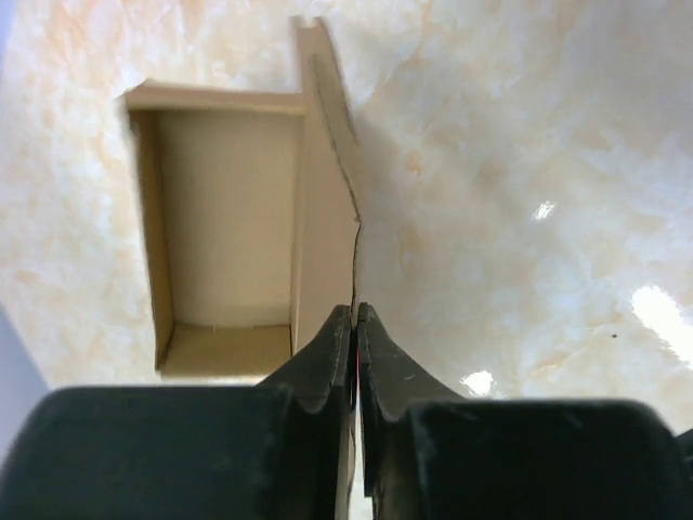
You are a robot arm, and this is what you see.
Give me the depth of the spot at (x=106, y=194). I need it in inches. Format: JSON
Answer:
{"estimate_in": 17.6}
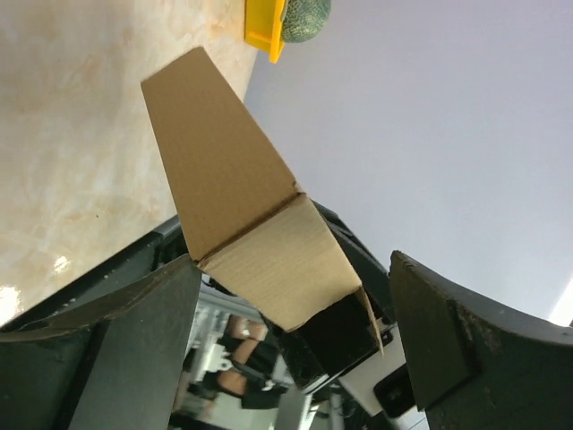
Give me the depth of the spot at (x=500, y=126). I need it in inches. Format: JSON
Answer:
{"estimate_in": 31.1}
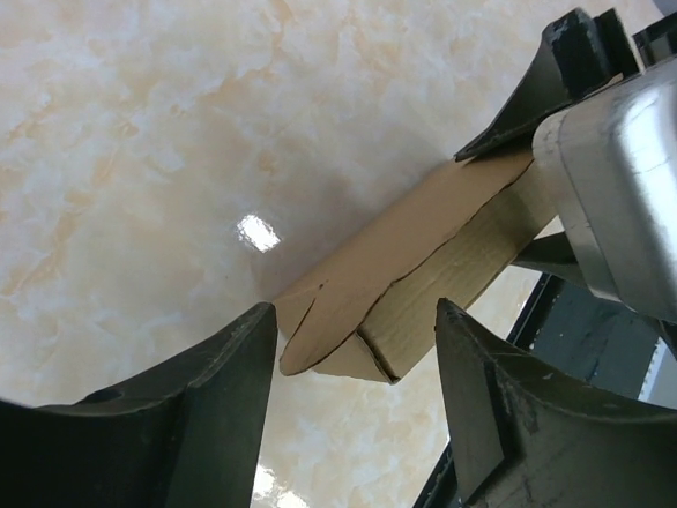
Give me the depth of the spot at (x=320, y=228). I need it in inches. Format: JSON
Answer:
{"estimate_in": 11.2}
